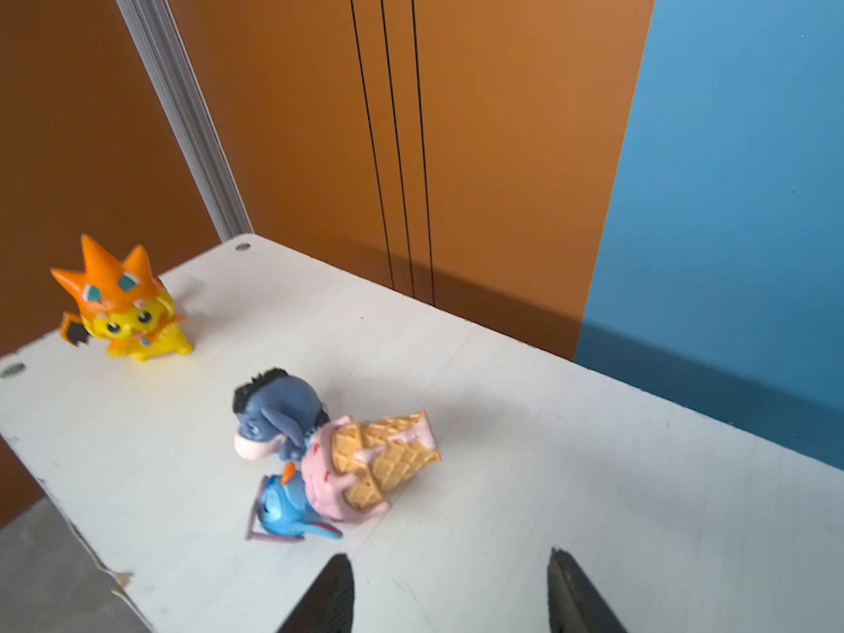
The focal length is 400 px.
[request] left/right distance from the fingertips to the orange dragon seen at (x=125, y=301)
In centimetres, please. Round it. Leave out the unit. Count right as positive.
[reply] -16
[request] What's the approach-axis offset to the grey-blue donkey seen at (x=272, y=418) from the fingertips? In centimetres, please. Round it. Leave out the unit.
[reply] 7
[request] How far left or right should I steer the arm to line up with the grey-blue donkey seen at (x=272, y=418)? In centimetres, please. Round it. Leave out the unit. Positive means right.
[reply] -7
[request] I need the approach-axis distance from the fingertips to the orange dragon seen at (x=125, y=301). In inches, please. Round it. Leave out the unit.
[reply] 5
